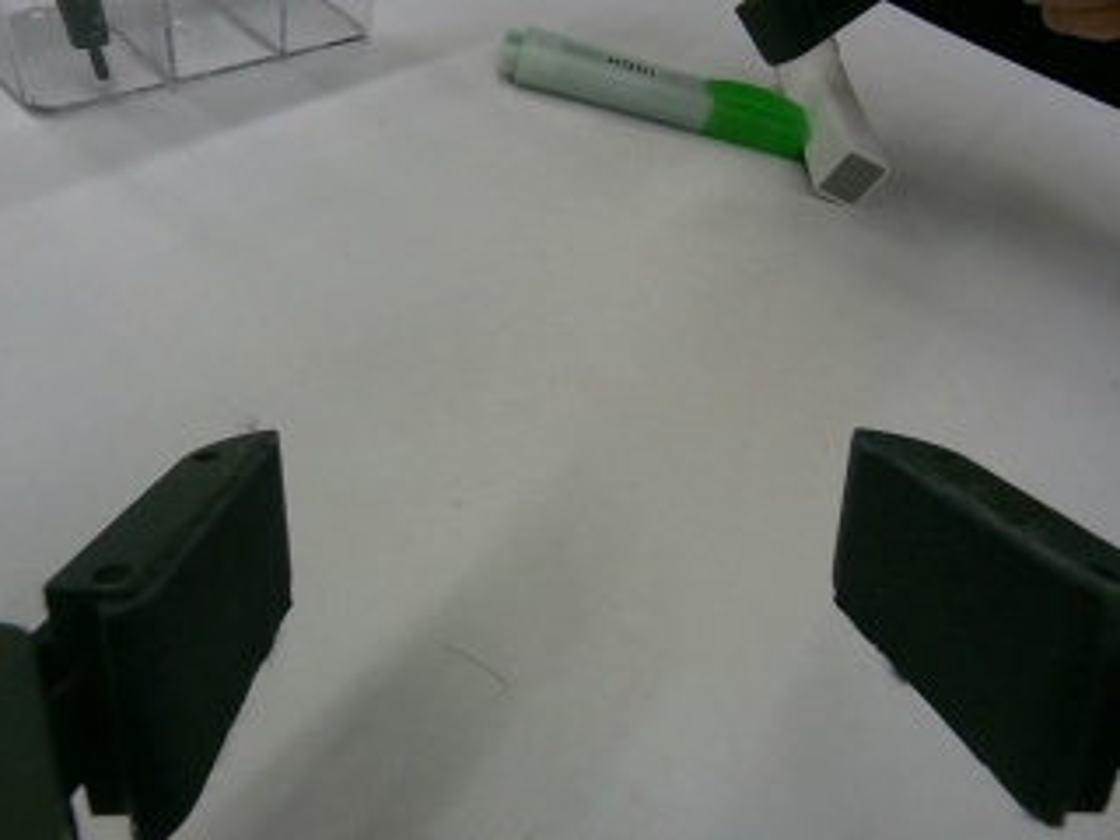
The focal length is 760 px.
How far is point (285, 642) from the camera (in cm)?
13.9
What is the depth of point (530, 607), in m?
0.154
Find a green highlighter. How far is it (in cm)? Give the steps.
Pixel: (733, 113)
Opposite edges: (506, 50), (807, 132)
Span in pixels = √((807 − 506)² + (132 − 50)²) = 312 px
Real span ≈ 11.9 cm
Depth = focal length × real span ÷ span in pixels = 760 × 11.9 ÷ 312 = 29.0 cm
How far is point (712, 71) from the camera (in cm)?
33.5
